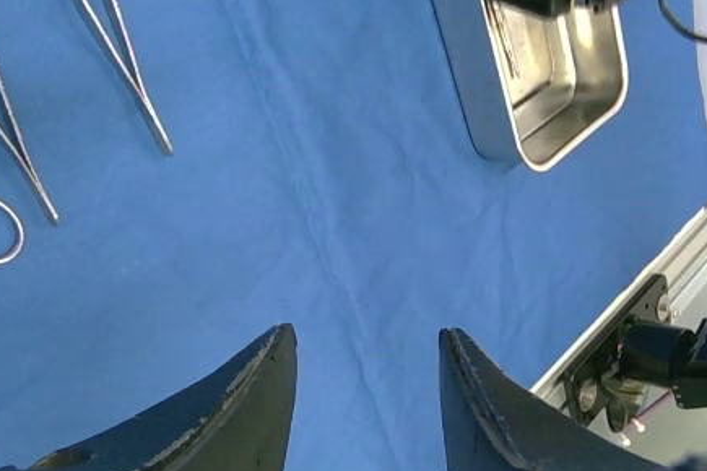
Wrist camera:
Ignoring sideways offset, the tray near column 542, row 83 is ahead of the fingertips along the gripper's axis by 34.8 cm.
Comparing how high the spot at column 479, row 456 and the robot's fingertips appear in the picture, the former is lower.
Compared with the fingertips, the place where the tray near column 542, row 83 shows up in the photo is higher.
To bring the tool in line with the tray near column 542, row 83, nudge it right.
